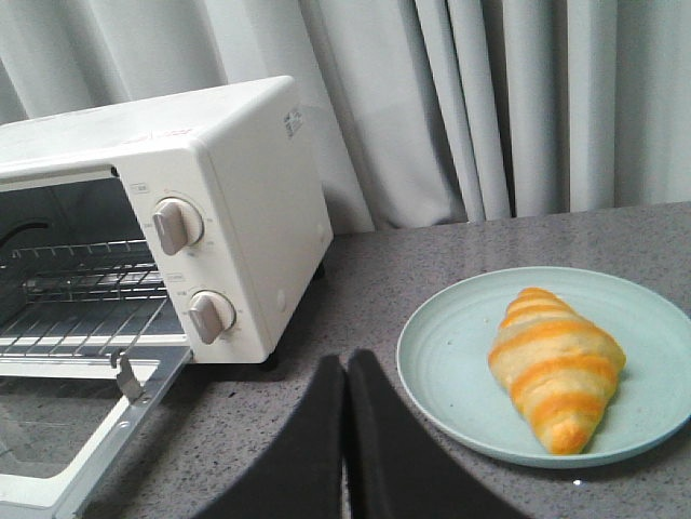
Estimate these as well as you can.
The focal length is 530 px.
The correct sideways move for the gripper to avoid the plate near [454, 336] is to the left.
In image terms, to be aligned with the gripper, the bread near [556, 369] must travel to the left.
